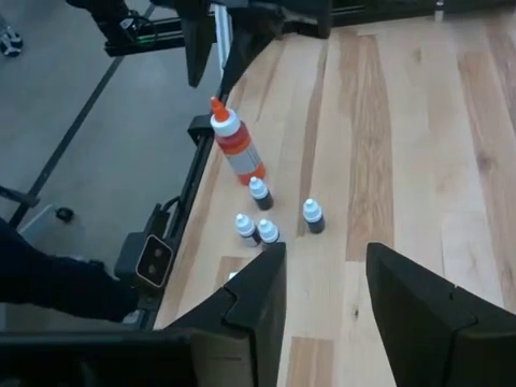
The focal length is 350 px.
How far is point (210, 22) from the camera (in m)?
0.329
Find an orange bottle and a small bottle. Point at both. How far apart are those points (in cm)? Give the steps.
Orange bottle: at (231, 132), depth ≈ 35.2 cm
Small bottle: at (260, 191), depth ≈ 36.8 cm
Difference in the image plane ≈ 6.6 cm
Depth difference = 36.8 - 35.2 = 1.6 cm
Total distance = √(difference in the image plane² + depth difference²) = √(6.6² + 1.6²) = 6.8 cm
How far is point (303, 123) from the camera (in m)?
0.457
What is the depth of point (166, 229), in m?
0.406
